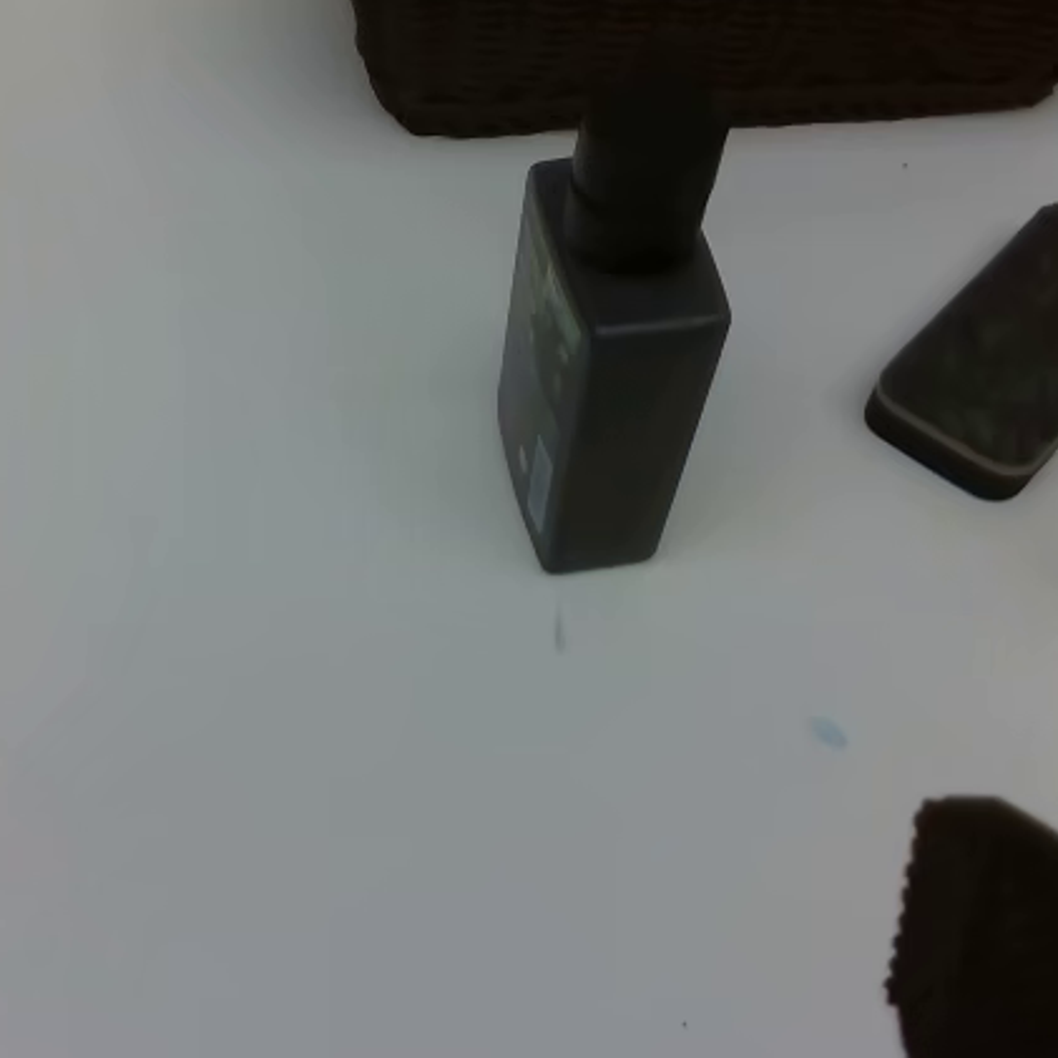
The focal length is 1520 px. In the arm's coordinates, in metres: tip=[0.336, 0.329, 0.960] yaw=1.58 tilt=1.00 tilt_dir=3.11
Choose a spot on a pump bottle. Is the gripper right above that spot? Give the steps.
Pump bottle: at (611, 388)
Spot straight below the gripper: below the picture
Gap right in the picture ≈ 0.071 m
Gap up in the picture ≈ 0.169 m
Picture right, in the arm's axes = (cos(yaw), sin(yaw)) = (cos(1.58), sin(1.58)) = (-0.009, 1.000)
Picture up, in the arm's axes = (-sin(yaw), cos(yaw)) = (-1.000, -0.009)
Move = gap right · picture right + gap up · picture up = 0.071 · (-0.009, 1.000) + 0.169 · (-1.000, -0.009) = (-0.170, 0.069) m
Target = tip + move = (0.336, 0.329) + (-0.170, 0.069) = (0.166, 0.398) m
Length of the move = √((-0.170)² + 0.069²) = 0.183 m
Lined up (within 0.02 m)? 0.183 ≥ 0.02, so no
